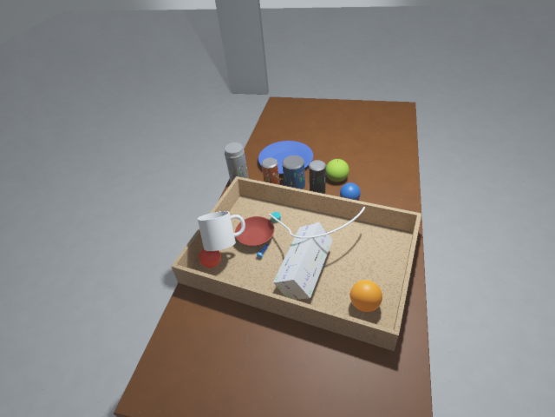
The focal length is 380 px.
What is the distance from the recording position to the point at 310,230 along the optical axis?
106.0cm

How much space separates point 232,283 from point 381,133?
923 mm

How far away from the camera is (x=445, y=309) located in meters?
1.712

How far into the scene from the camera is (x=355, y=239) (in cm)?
114.1

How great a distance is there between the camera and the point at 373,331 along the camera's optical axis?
2.838 ft

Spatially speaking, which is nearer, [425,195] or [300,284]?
[300,284]

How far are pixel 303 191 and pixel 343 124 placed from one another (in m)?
0.537

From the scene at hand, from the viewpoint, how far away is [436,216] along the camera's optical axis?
2.125m

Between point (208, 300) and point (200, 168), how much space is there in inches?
67.61

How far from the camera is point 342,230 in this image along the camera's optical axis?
3.841ft

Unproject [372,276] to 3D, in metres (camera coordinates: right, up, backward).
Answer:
(0.259, -0.186, -1.040)

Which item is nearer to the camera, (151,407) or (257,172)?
(151,407)

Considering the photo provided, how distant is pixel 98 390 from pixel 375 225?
51.83 inches

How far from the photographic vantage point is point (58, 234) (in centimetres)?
226.7

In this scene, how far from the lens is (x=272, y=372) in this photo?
0.876 metres

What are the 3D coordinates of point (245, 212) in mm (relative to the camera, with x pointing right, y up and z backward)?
(-105, -13, -1264)

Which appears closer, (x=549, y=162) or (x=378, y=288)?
(x=378, y=288)
